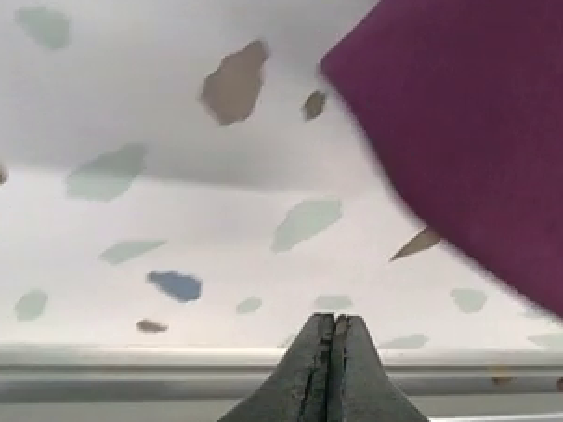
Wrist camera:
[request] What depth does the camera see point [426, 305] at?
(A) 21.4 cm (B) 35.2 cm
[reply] (A)
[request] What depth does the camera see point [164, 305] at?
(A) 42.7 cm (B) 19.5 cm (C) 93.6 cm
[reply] (B)
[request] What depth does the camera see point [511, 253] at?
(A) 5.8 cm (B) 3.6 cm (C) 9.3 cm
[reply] (C)
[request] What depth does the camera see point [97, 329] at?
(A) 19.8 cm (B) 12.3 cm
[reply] (A)
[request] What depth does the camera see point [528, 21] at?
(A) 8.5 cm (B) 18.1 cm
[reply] (A)
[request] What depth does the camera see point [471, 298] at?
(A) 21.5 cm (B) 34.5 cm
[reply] (A)
